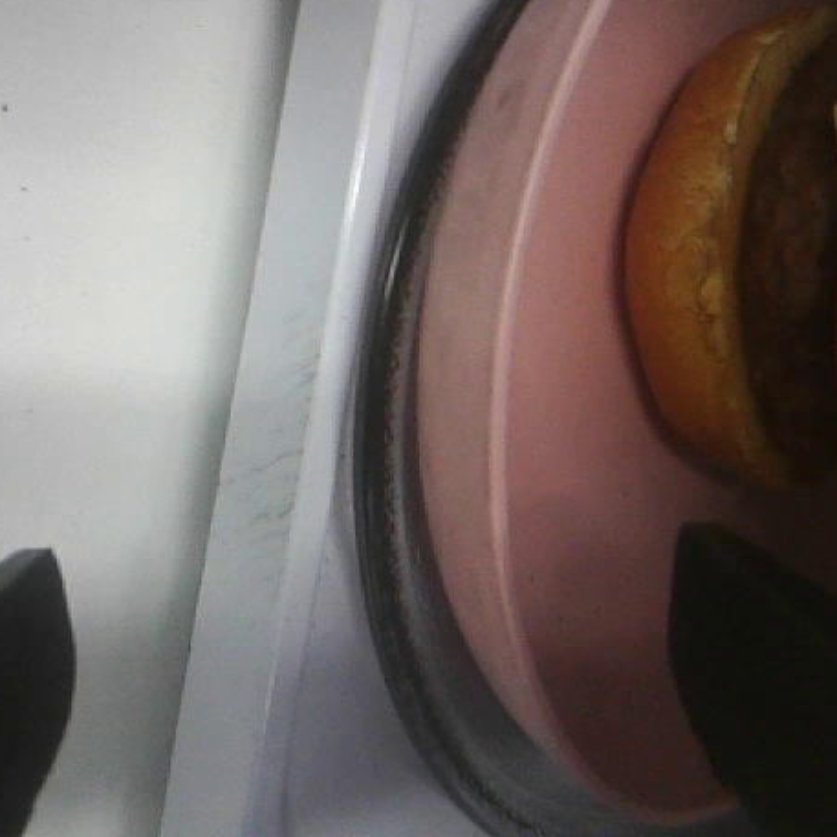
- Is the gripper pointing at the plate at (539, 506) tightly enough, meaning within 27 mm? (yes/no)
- no
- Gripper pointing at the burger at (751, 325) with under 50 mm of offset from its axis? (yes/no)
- no
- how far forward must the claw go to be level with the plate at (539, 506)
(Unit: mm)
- The plate at (539, 506) is 71 mm ahead.
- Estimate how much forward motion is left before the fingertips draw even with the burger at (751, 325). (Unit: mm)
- 66 mm more.
